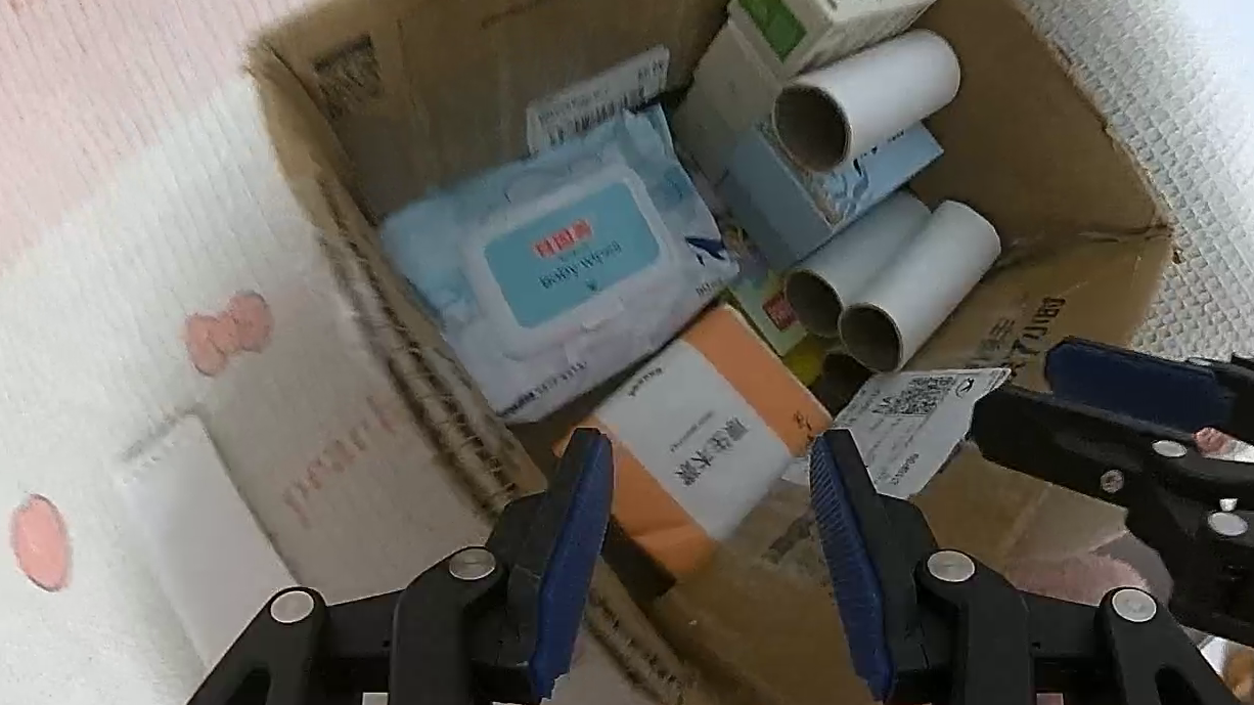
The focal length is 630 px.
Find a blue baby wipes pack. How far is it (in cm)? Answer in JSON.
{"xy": [566, 263], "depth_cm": 28.3}
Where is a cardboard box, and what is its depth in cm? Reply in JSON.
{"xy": [406, 83], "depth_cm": 18.5}
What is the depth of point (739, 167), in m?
0.314
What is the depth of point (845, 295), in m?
0.310
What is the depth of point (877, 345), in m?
0.318
